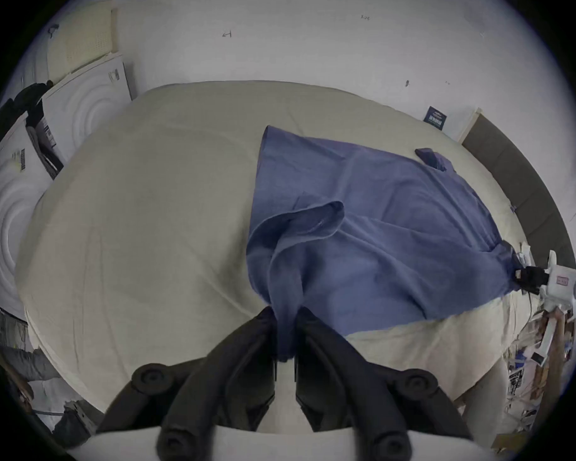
Let me know the depth of the spot at (x=213, y=114). [inches] Return JSON. -> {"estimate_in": 14.7}
Let me know the depth of the spot at (x=319, y=271). [inches] Return JSON. -> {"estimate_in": 7.3}
Let me know the depth of the spot at (x=383, y=310). [inches] Return JSON. -> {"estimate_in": 6.9}
Let me know the depth of the spot at (x=436, y=177). [inches] Return JSON. -> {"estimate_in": 12.2}
